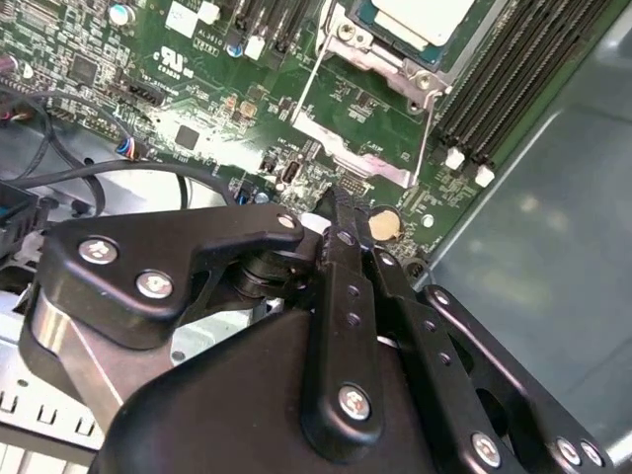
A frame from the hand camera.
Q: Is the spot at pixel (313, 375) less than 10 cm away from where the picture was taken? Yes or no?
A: yes
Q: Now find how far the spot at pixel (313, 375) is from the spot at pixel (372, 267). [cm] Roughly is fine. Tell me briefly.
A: About 6 cm, straight-line.
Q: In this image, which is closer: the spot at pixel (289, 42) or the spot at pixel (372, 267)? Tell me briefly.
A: The spot at pixel (372, 267).
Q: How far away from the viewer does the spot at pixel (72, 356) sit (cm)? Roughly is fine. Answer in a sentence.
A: The camera is 7 cm from the spot at pixel (72, 356).
